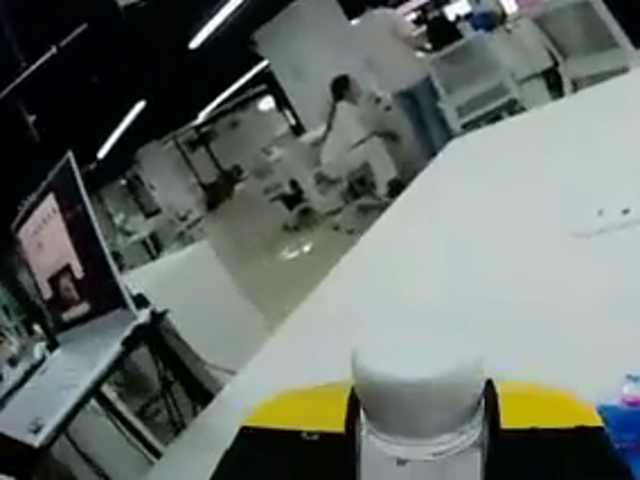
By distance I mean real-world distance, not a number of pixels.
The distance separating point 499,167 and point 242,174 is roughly 492 cm.
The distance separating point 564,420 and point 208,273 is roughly 210 cm.
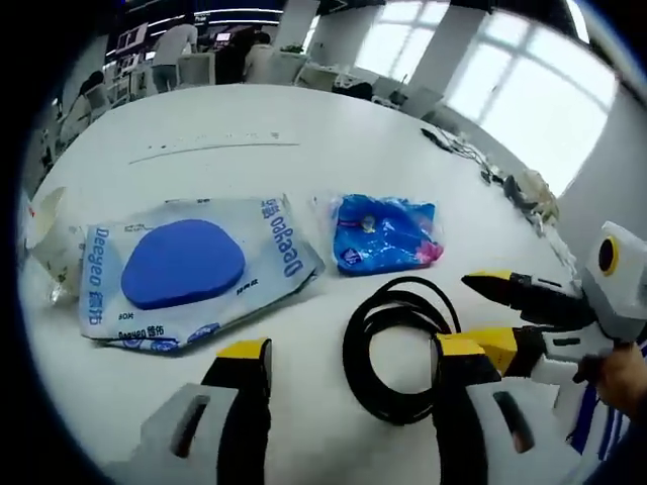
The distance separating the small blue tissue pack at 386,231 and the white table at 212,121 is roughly 39 cm.
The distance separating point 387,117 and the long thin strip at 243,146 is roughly 64 cm.
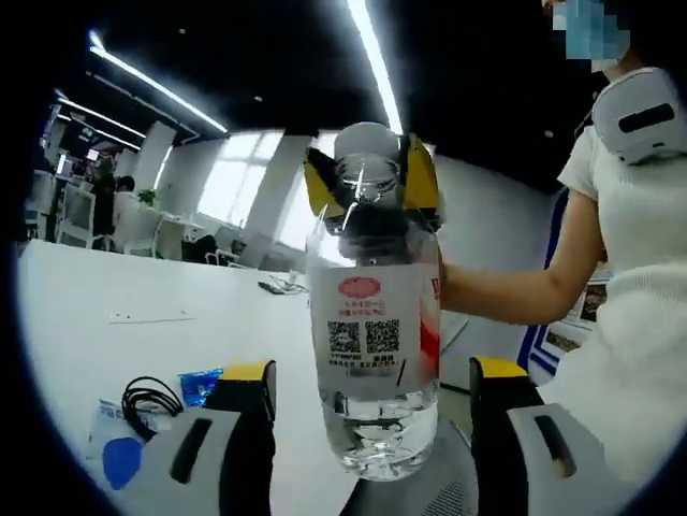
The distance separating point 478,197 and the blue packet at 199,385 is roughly 294 cm.
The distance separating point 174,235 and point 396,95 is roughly 323 cm.
